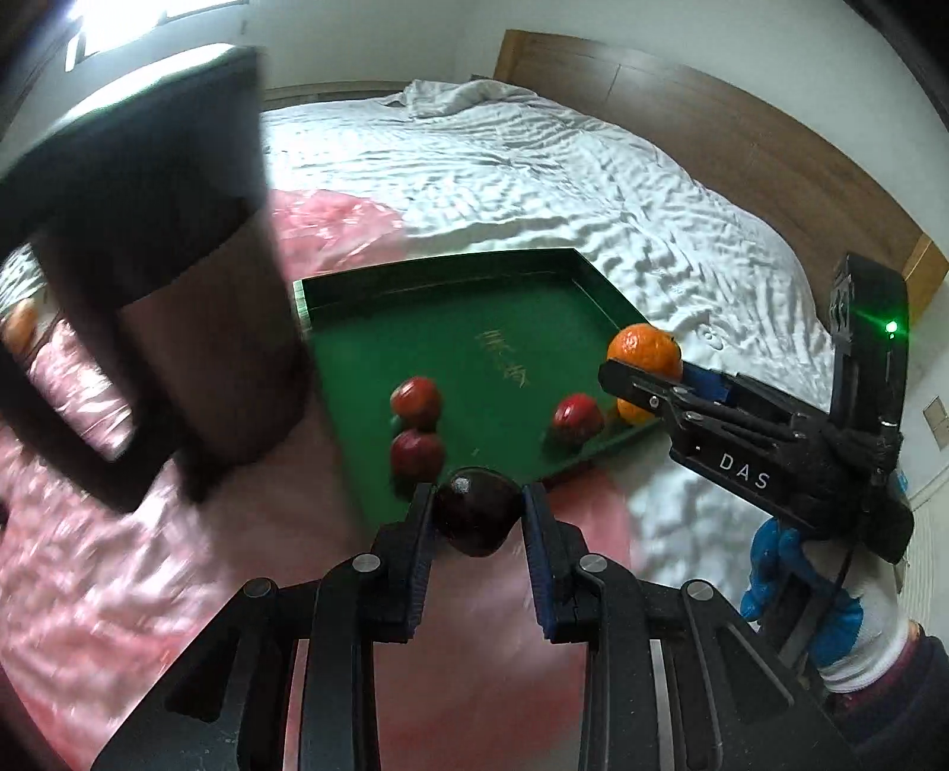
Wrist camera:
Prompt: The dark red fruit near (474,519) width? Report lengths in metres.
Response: about 0.026m

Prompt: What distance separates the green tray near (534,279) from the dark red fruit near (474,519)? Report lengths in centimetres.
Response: about 33.0cm

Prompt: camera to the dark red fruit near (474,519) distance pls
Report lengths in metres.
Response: about 0.103m

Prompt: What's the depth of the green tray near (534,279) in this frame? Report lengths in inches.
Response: about 15.0in

